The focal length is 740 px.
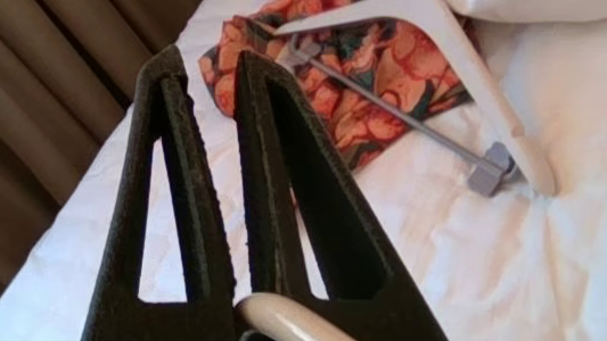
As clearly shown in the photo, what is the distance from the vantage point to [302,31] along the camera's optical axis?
3.147ft

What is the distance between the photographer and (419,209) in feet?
2.478

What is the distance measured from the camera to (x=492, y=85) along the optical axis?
2.437 feet

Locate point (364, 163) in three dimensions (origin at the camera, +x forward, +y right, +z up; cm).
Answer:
(82.9, 6.2, 0.9)

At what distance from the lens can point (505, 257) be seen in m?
0.679

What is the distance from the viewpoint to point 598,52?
77.2cm

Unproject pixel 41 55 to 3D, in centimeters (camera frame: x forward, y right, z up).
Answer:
(158.0, -59.8, 26.1)

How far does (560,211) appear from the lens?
681mm

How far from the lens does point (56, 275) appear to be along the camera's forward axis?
3.083 ft

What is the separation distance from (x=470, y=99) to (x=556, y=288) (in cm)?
24.2

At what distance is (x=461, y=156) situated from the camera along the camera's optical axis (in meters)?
0.775

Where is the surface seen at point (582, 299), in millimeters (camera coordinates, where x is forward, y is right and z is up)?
(622, 208, -97)

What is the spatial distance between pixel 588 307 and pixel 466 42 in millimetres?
281

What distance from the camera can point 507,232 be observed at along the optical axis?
2.274 ft

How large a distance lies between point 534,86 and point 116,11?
1204 mm

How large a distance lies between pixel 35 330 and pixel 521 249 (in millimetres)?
571
